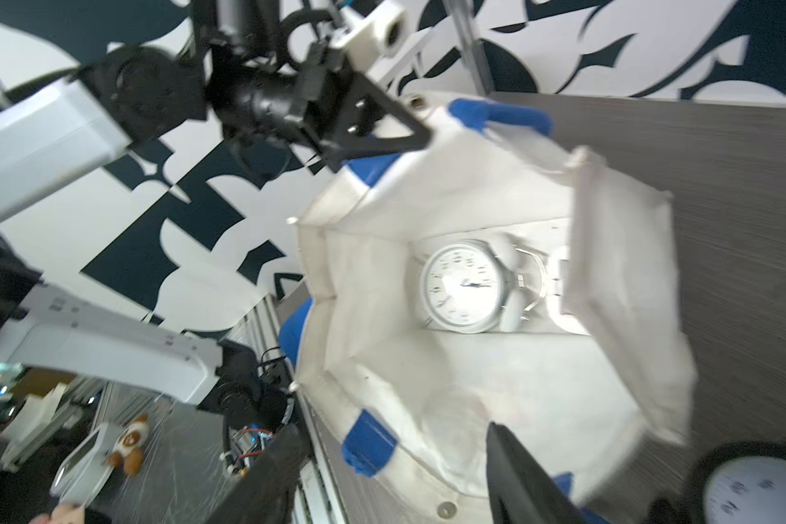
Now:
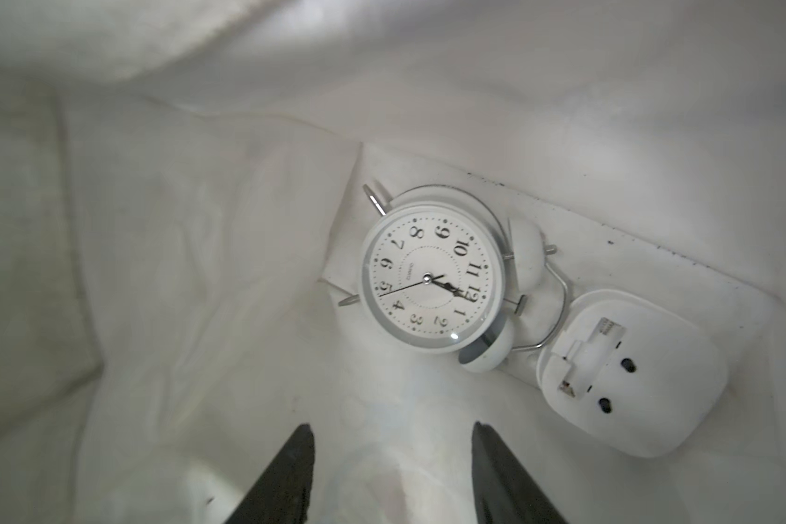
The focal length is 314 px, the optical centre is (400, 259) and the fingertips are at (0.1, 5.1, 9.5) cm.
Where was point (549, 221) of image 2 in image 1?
[519, 229]
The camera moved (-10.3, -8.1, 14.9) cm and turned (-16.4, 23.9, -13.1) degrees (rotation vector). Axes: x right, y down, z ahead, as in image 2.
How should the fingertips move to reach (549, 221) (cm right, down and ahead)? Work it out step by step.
In image 1: (519, 229)
Lens distortion: small
Without the rotation = (519, 229) rotated by (16.4, -23.9, 13.1) degrees = (400, 152)
Parallax in x = 400 - 549 = -149 px
Pixels from centre = 400 - 400 = 0 px
Depth = (focal length * move right - pixels from centre * move ahead) / parallax = (314 * (-10.3) - 0 * 14.9) / (-149) = (-3234.2 - 0) / (-149) = -3234.2 / (-149) = 21.7 cm
Right of the camera = (x - centre x) * depth / focal length = (549 - 400) * 21.7 / 314 = 10.3 cm
Down from the camera = (y - centre y) * depth / focal length = (221 - 259) * 21.7 / 314 = -2.6 cm
From the fingertips = (right, down, depth) - fingertips = (10.3, -2.6, 21.7) - (0.1, 5.1, 9.5) = (10.2, -7.7, 12.2) cm
Is that point where the fingertips would close? no
